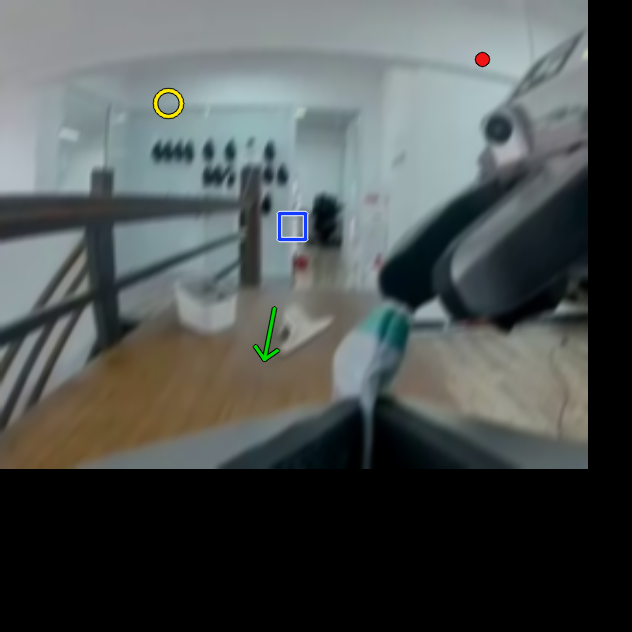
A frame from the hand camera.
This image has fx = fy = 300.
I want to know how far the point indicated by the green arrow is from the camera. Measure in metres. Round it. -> 0.5m
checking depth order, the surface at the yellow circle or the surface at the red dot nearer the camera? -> the surface at the red dot
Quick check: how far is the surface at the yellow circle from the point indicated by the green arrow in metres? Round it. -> 4.5m
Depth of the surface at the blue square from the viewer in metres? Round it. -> 4.2m
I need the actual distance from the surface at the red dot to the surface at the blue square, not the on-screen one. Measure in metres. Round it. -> 3.0m
